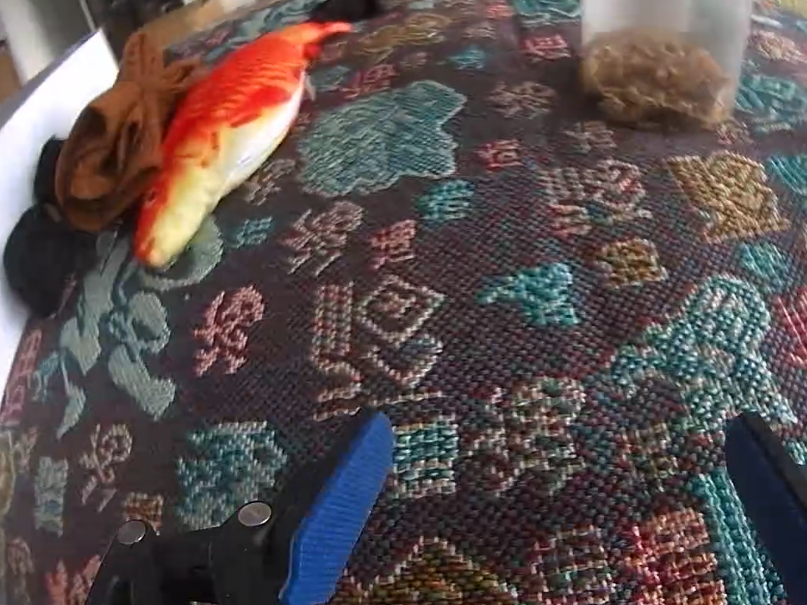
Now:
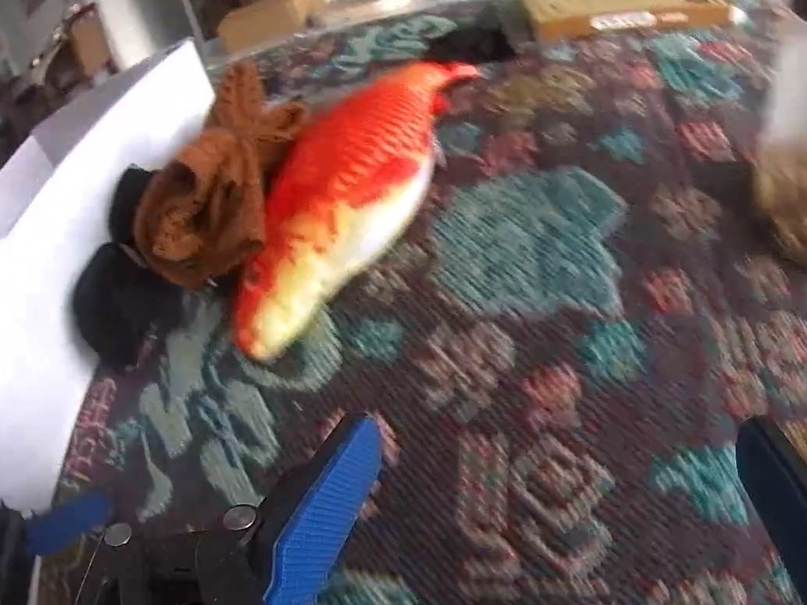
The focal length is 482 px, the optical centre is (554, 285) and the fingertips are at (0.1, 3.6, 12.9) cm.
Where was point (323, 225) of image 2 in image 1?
[207, 144]
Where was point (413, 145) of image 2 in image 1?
[284, 77]
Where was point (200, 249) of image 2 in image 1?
[109, 189]
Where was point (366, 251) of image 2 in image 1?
[244, 164]
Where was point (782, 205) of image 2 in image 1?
[607, 79]
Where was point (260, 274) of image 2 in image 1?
[157, 192]
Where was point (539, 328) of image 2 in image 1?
[384, 196]
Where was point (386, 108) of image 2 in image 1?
[262, 53]
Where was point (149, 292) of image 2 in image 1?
[69, 248]
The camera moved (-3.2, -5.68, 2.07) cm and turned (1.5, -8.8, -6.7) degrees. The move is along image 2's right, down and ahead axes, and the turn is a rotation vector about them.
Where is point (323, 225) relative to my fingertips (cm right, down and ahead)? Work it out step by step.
In image 1: (207, 144)
Lens distortion: too large to triangulate
Depth ≈ 19.0 cm
Right of the camera ≈ -10.0 cm
Down from the camera ≈ -2.6 cm
Offset = (right, down, depth) - fingertips = (-10.0, -2.6, 19.0) - (0.1, 3.6, 12.9) = (-10.1, -6.2, 6.1) cm
If I closed now, would that point be between the fingertips? no
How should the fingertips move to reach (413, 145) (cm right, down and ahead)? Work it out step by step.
In image 1: (284, 77)
Lens distortion: too large to triangulate
Depth ≈ 22.4 cm
Right of the camera ≈ -7.0 cm
Down from the camera ≈ -6.9 cm
Offset = (right, down, depth) - fingertips = (-7.0, -6.9, 22.4) - (0.1, 3.6, 12.9) = (-7.1, -10.5, 9.5) cm
If I closed now, would that point be between the fingertips? no
